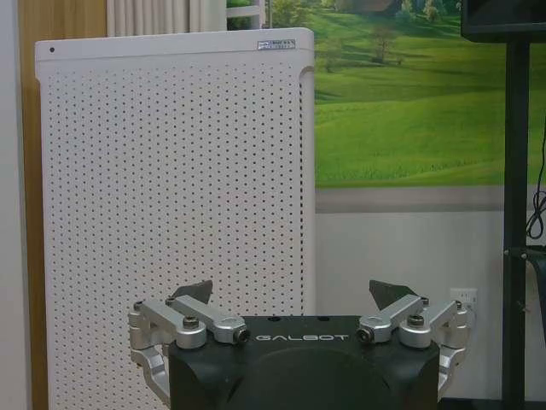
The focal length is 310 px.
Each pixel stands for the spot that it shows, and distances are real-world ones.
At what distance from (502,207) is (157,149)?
37.55 inches

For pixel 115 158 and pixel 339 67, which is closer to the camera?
pixel 115 158

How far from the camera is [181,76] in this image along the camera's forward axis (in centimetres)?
52.1

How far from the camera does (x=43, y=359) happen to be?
57.3cm

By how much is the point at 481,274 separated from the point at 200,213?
863 millimetres

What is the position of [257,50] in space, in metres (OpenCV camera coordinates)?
(-0.012, -0.252, 0.516)

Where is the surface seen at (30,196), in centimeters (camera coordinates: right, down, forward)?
(-43.0, -1.2, 56.8)

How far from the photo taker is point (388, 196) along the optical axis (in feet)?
3.02

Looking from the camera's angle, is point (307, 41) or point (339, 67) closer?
point (307, 41)

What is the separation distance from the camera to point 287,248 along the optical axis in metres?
0.51

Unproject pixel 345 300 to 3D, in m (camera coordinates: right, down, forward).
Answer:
(0.248, 0.297, 0.946)

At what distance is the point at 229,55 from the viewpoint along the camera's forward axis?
51.8 centimetres

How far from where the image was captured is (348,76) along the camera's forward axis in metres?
0.91

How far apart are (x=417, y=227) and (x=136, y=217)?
2.555 ft

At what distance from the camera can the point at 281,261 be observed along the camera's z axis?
512 mm

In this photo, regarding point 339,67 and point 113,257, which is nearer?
point 113,257

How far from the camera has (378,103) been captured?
0.91 metres

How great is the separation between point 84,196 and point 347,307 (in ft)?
2.54

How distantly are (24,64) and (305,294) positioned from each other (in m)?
0.66

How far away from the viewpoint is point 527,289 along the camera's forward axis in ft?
2.94

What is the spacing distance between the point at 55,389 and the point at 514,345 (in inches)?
41.11
